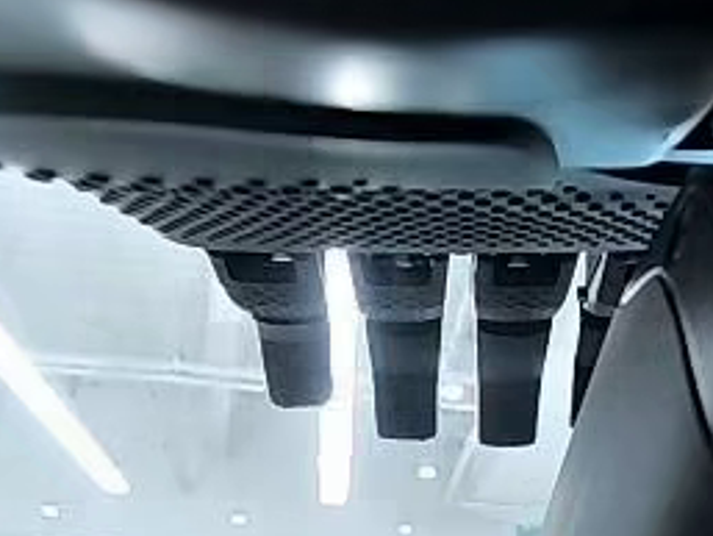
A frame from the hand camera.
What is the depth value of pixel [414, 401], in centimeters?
15.6 cm.
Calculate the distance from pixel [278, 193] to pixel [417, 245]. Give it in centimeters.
2.2 cm.
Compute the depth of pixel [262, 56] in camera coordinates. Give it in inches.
2.4 in.
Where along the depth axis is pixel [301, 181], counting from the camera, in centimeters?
7.6 cm.
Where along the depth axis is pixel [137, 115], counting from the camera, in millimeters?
65 mm.
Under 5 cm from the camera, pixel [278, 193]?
No.
